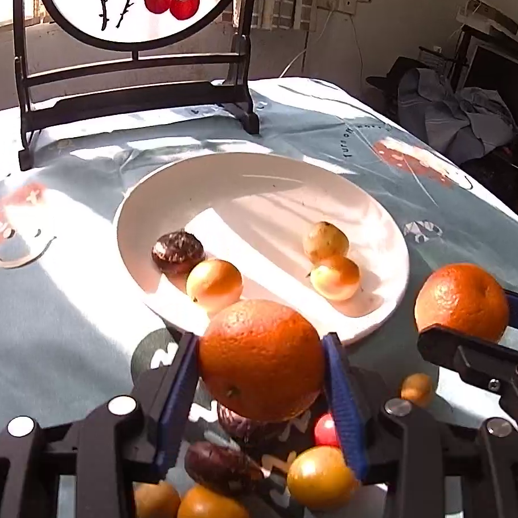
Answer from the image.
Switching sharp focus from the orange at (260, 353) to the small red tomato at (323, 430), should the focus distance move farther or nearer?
Farther
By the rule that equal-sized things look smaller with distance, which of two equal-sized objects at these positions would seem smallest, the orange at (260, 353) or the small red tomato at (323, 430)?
The small red tomato
